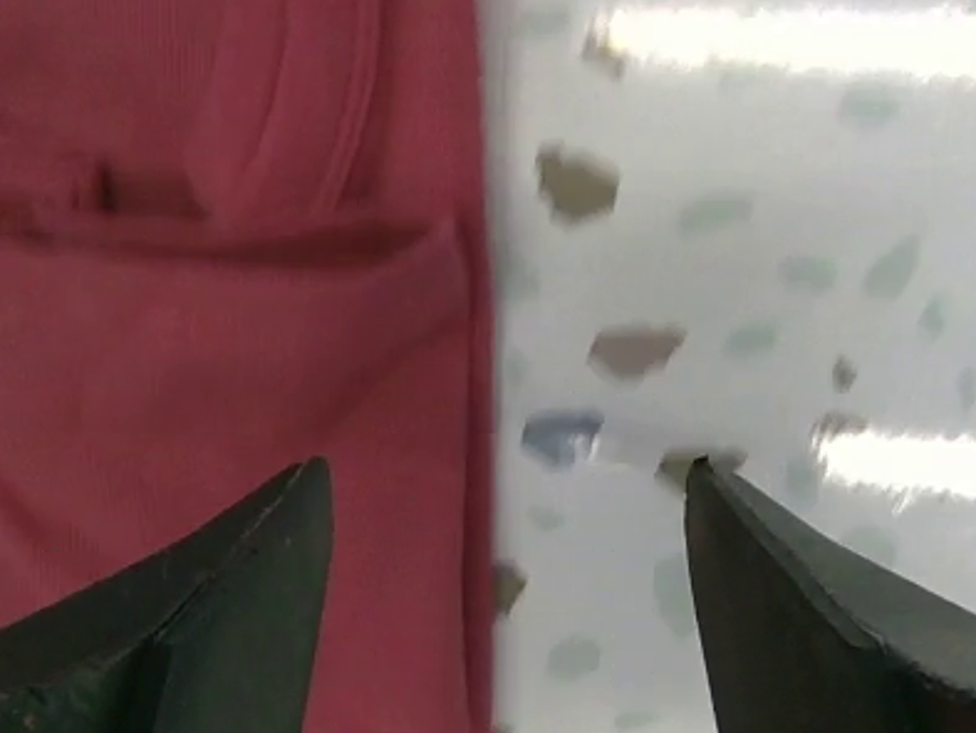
The axial distance from the jaws to the red cloth at pixel (112, 45) is 0.116 m.
Compared with the jaws, the red cloth at pixel (112, 45) is off to the left.
